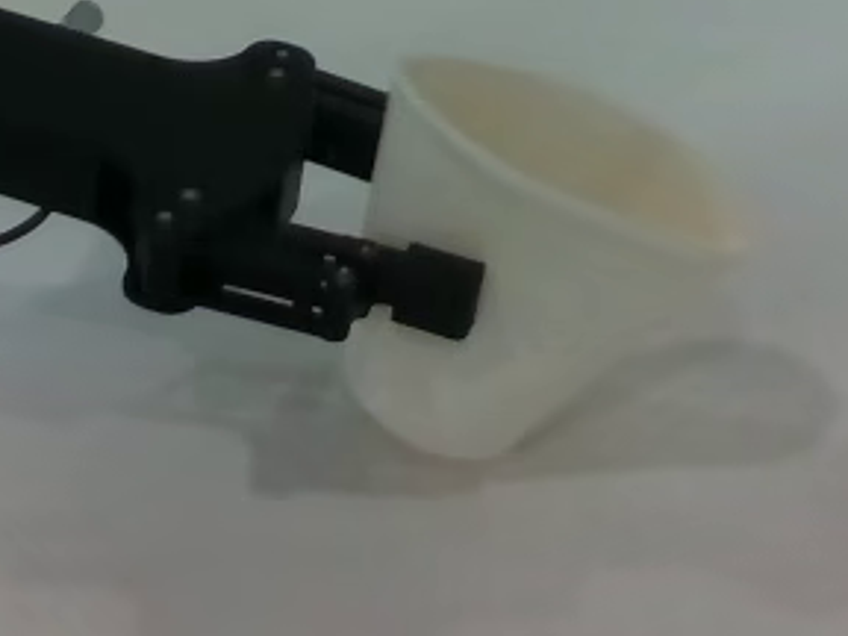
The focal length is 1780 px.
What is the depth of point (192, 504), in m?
0.45
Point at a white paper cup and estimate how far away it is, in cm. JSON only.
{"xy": [602, 231], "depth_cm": 39.0}
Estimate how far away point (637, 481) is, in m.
0.43
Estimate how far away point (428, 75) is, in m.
0.43
